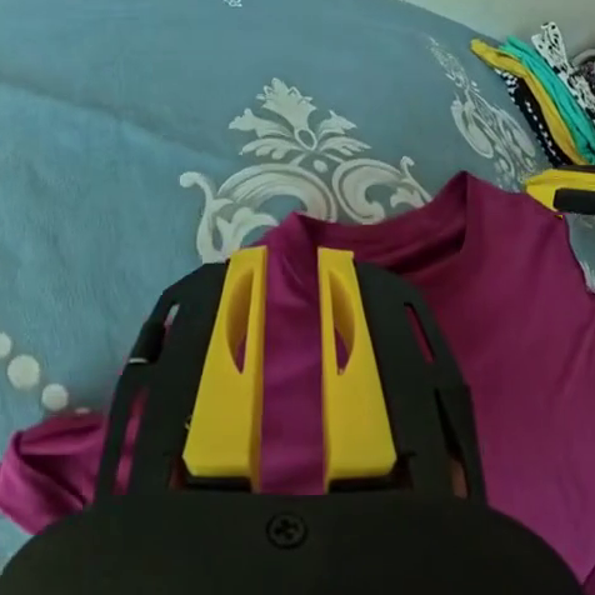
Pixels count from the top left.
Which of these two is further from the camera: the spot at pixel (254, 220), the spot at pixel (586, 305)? spot at pixel (586, 305)
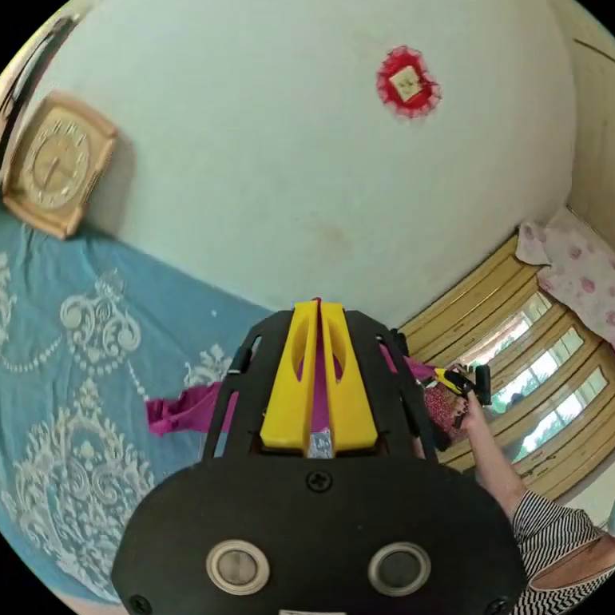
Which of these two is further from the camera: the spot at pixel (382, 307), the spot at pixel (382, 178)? spot at pixel (382, 307)
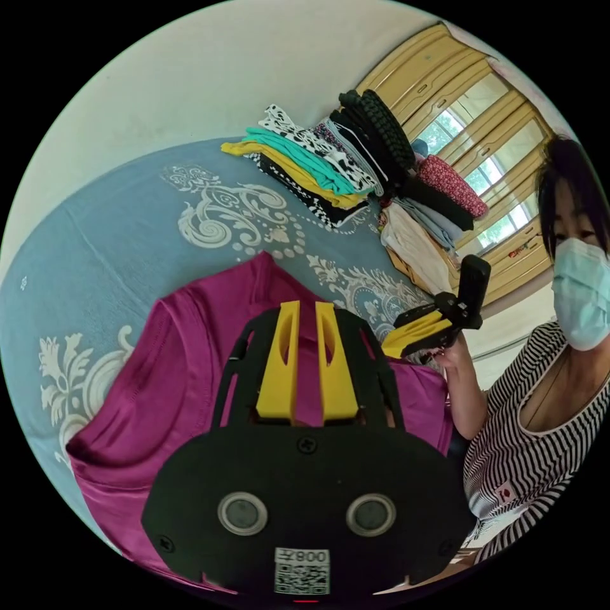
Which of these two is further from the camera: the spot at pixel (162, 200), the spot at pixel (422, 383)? spot at pixel (422, 383)
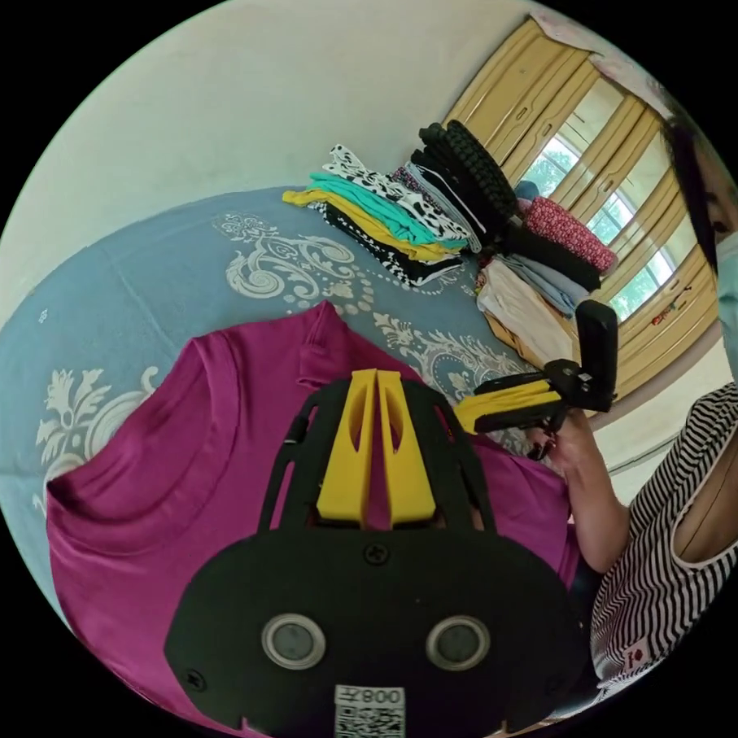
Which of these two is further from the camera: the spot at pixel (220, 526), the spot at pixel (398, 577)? spot at pixel (220, 526)
